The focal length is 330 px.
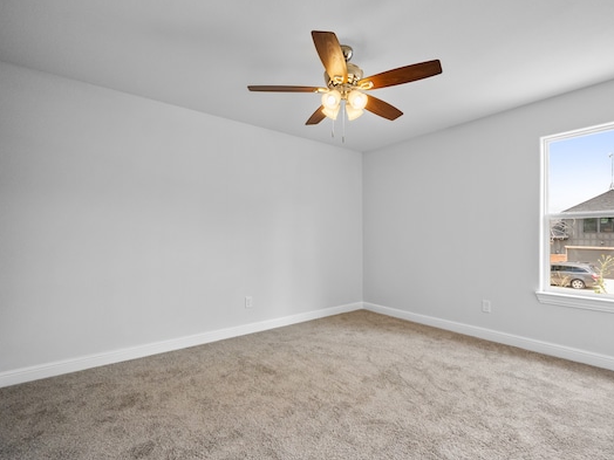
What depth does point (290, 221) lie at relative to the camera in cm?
436

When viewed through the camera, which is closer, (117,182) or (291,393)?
(291,393)

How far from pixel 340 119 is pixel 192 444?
10.8 ft

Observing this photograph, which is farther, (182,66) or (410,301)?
(410,301)

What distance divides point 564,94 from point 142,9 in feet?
11.5

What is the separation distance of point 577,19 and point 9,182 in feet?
13.6

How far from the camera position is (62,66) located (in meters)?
2.72

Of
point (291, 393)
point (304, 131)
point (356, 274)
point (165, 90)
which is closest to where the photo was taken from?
point (291, 393)

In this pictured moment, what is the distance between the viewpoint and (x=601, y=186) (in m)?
2.83

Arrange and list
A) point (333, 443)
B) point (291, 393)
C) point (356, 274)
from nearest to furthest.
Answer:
point (333, 443)
point (291, 393)
point (356, 274)

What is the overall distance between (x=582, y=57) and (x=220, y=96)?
302cm

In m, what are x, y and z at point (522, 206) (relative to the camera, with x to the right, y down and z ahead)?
(2.24, -0.24, 3.26)

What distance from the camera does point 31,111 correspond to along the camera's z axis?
9.17 feet

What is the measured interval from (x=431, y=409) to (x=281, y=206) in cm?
285

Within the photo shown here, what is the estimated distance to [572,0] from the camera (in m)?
1.76

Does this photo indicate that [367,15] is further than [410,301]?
No

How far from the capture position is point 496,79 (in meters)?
2.67

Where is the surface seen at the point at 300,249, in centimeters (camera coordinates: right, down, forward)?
(-7, 27, 445)

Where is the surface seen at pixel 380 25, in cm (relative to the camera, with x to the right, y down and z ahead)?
(47, -130, 205)

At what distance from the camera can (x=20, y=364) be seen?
274 centimetres

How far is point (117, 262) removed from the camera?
3159 mm

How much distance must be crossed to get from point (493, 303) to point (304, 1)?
3.37 metres

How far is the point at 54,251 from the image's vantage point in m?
2.88
